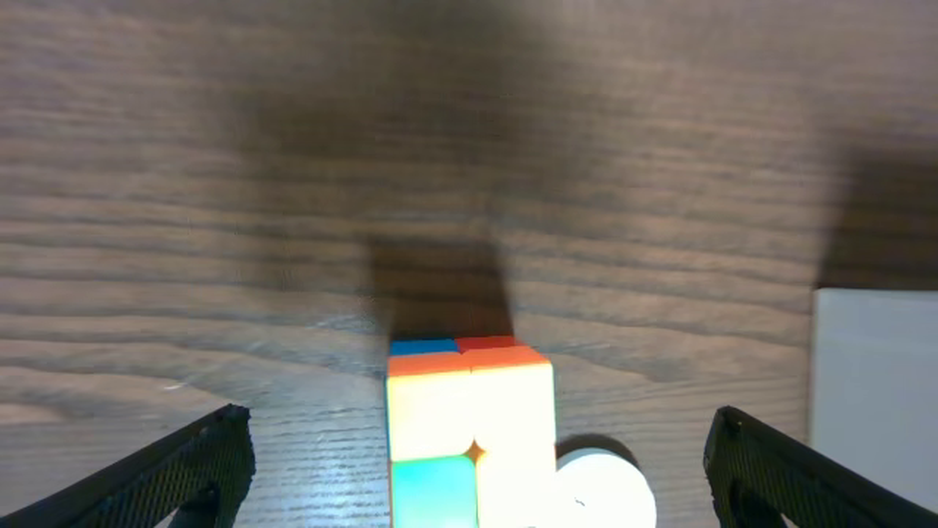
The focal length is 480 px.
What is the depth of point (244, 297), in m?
0.176
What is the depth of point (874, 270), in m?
0.218
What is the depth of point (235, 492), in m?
0.091
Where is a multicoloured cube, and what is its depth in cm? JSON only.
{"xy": [471, 386], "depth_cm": 13.8}
